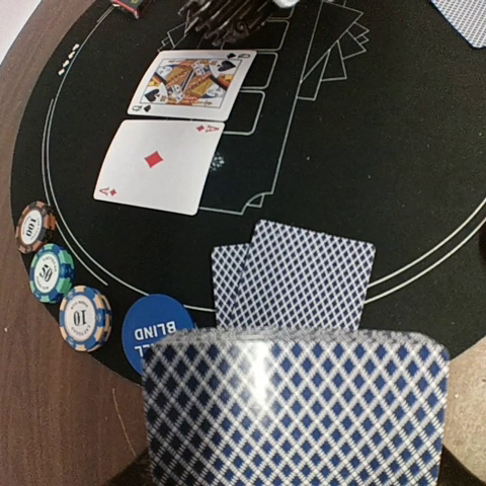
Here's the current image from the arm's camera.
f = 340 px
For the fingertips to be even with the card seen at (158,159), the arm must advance 14.4 cm.
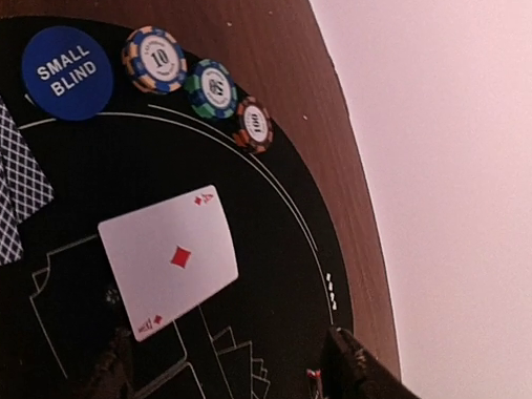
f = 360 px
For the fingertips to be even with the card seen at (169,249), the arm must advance 8.6 cm.
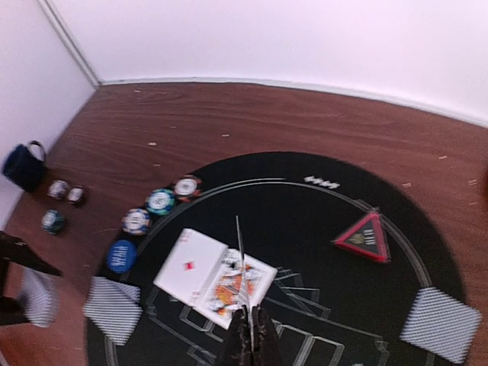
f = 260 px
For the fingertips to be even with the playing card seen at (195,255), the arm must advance 18.2 cm.
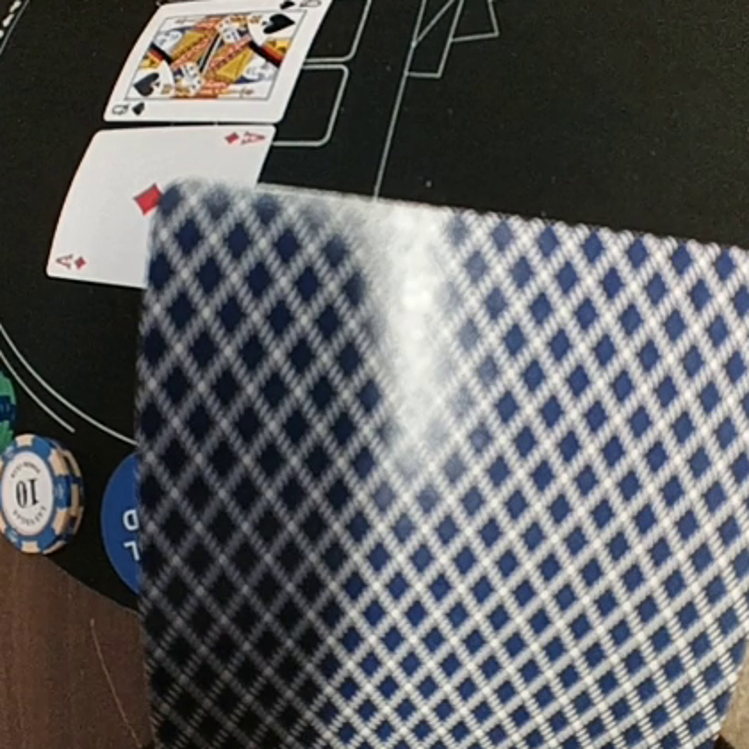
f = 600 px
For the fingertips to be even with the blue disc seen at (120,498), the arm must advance 7.3 cm.
